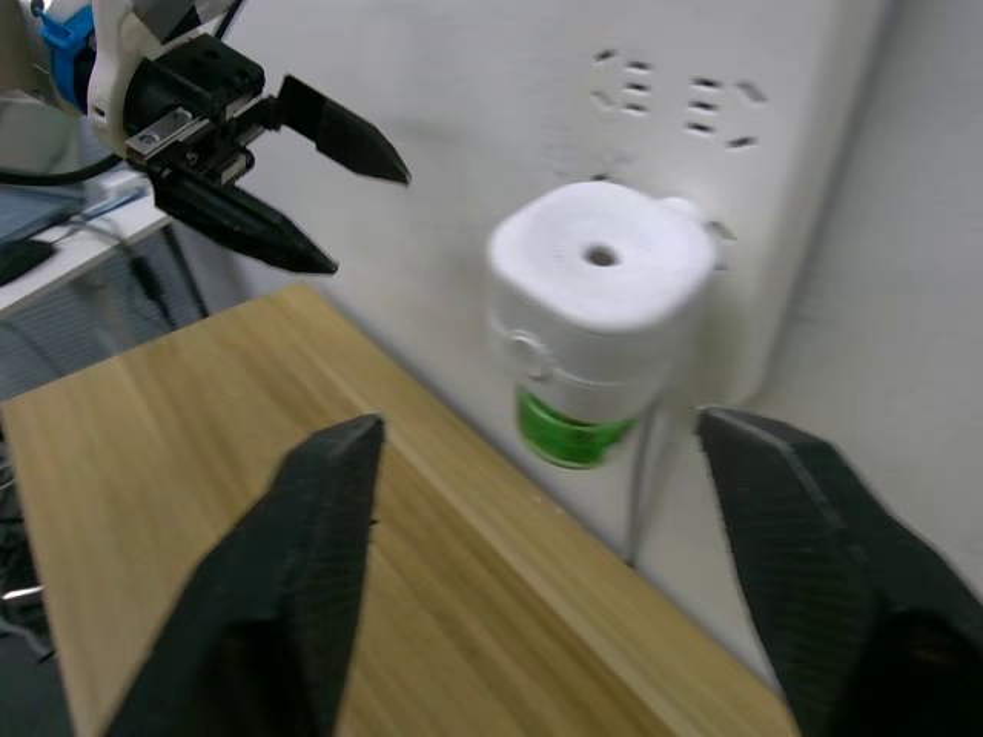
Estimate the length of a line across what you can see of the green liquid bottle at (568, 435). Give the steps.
Actual size ≈ 3.4 cm
Opposite edges: (517, 421), (611, 447)
Size in the image = sqrt((611 - 517)^2 + (447 - 421)^2) = 98 px
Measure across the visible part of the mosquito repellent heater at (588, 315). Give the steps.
Actual size ≈ 9.9 cm
Opposite edges: (553, 465), (620, 184)
Size in the image = sqrt((620 - 553)^2 + (465 - 184)^2) = 289 px
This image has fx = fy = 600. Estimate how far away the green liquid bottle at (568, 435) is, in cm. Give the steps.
Depth = focal length * actual size / size in the image = 600 * 3.4 / 98 = 20.8 cm
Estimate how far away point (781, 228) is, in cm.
16.9
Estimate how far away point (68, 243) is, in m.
0.879
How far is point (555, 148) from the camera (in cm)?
25.7
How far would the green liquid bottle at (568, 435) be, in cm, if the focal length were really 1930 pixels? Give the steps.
Depth = focal length * actual size / size in the image = 1930 * 3.4 / 98 = 67.0 cm
